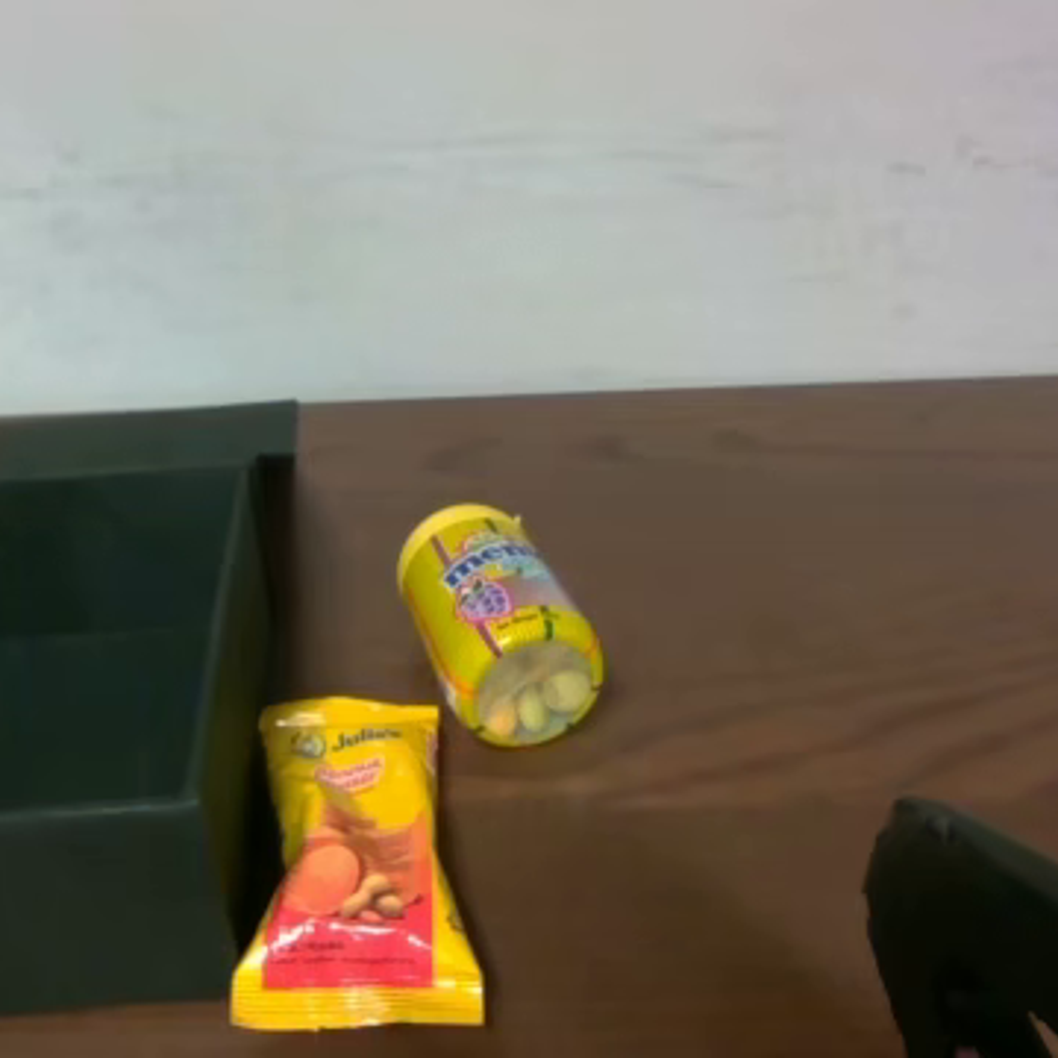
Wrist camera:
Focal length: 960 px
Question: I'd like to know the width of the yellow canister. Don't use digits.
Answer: Five centimetres.

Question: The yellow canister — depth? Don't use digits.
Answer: Thirty-one centimetres.

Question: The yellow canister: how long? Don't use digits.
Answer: Ten centimetres.

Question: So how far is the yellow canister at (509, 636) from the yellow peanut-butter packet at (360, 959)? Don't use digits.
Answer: Eleven centimetres.

